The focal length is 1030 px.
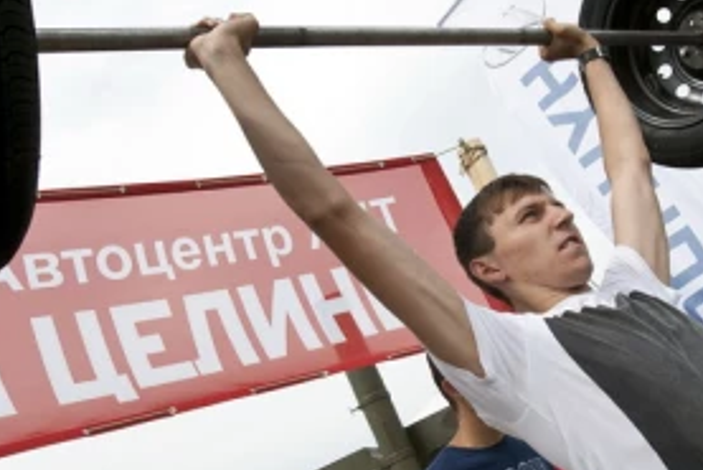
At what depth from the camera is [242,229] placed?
5.79 m

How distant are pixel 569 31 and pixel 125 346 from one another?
3.17 m

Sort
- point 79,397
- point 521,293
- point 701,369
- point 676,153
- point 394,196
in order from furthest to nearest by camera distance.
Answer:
point 394,196
point 79,397
point 676,153
point 521,293
point 701,369

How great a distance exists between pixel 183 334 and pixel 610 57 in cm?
281

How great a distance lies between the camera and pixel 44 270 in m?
5.18

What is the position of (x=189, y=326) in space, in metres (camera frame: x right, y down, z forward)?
(-0.83, 0.47, 5.36)

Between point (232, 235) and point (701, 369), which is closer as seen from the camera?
point (701, 369)

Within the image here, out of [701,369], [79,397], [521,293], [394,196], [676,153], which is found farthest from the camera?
[394,196]

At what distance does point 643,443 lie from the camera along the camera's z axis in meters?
1.53

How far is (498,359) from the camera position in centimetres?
163

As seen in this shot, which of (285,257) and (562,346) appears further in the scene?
(285,257)

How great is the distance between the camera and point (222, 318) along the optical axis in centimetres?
547

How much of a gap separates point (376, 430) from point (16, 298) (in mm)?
2443

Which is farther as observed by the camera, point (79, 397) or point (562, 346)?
point (79, 397)

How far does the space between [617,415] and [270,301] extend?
4162 mm

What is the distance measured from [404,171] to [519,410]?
490 centimetres

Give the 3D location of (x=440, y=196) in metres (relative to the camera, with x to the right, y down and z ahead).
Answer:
(0.57, -0.24, 6.57)

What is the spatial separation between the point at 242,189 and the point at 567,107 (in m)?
1.89

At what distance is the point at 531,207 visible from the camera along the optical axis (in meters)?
1.91

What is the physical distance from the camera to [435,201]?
21.5 ft

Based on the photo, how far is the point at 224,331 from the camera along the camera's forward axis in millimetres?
5450

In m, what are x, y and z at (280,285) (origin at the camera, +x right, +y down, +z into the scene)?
(-0.39, 0.28, 5.71)

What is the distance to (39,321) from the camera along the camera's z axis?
5044 millimetres
